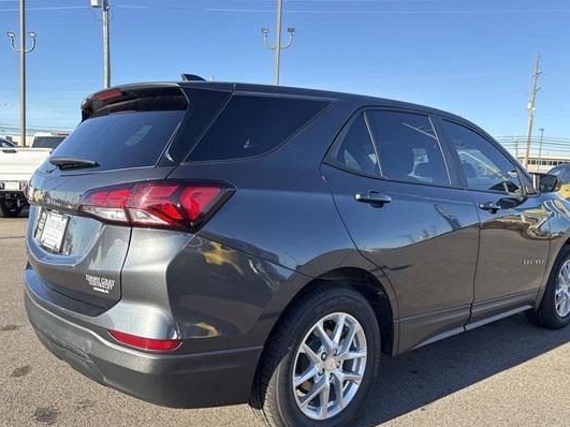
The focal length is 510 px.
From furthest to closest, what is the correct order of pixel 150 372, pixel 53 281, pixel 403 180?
pixel 403 180, pixel 53 281, pixel 150 372

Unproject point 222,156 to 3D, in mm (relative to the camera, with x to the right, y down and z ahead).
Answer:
(-280, -258, 2332)

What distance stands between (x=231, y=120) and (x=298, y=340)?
1.10 meters

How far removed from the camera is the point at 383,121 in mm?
3137

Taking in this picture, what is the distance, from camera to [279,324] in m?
2.44

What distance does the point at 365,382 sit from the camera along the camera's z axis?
110 inches

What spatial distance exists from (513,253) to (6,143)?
15.1 m

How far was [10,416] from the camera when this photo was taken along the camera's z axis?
9.30 ft

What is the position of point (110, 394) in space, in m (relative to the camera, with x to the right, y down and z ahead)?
(-1.07, 1.11, 3.13)

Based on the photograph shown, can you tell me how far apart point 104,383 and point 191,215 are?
2.92 feet

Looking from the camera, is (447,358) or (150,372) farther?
(447,358)

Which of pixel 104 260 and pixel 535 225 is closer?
pixel 104 260

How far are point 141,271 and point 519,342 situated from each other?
3454 millimetres

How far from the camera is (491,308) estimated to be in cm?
369

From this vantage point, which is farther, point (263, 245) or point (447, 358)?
point (447, 358)

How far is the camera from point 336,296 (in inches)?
102

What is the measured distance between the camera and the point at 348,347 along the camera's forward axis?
2.72 m

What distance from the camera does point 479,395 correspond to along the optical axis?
10.6 feet

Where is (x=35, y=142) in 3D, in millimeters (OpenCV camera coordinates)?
(-6893, -1971, 14452)

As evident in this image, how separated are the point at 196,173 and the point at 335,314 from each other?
103 centimetres

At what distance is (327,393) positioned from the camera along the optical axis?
104 inches

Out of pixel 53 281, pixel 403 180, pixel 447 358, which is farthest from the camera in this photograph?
pixel 447 358

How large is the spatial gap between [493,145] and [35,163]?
366 inches
